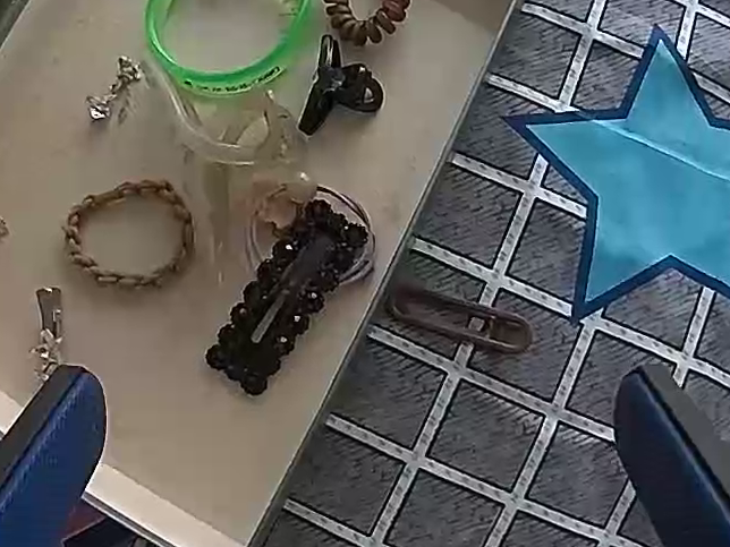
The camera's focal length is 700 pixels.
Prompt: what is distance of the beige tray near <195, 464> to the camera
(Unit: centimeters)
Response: 26.7 centimeters from the camera.

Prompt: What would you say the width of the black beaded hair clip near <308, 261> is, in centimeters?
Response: Probably around 2.7 centimeters.

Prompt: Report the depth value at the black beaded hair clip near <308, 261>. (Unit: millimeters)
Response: Roughly 276 millimeters from the viewpoint.

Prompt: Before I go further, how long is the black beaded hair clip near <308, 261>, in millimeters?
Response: around 80 millimeters

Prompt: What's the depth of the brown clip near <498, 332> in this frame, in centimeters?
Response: It's 27.0 centimeters away.

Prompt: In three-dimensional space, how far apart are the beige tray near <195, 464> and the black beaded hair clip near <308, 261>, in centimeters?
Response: Roughly 9.8 centimeters.

